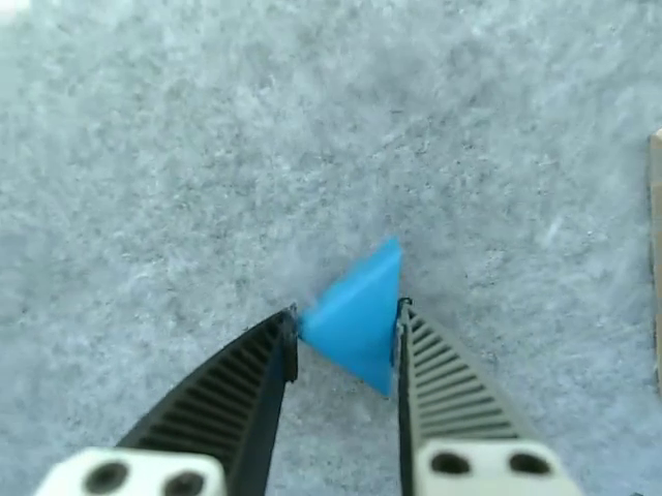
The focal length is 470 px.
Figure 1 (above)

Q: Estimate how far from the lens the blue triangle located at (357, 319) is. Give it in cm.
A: 12.2 centimeters
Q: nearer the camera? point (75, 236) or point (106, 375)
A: Point (75, 236)
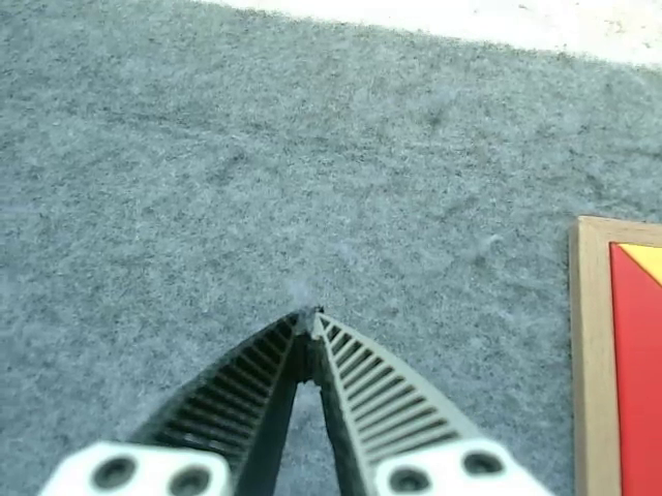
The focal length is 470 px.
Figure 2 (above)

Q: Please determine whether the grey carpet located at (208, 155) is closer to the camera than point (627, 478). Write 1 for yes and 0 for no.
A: 0
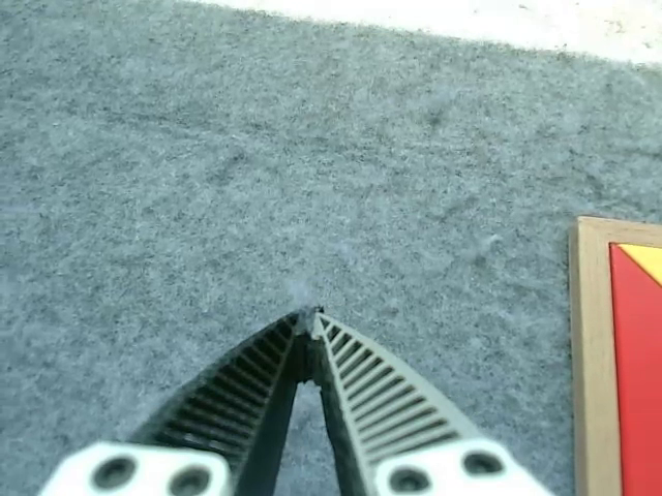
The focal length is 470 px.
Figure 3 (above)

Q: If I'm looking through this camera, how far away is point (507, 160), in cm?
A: 19.0 centimeters
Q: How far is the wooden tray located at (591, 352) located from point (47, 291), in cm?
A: 19.8 centimeters
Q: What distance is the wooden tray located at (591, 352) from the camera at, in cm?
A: 15.1 centimeters
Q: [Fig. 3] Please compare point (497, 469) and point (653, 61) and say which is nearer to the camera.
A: Point (497, 469)
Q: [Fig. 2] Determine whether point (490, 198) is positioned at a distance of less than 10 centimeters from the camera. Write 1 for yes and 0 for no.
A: 0
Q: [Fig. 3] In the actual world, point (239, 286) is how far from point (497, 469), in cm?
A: 12.2 centimeters
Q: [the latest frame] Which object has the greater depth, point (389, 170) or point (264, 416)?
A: Point (389, 170)
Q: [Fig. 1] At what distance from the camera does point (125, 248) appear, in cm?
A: 12.5 centimeters
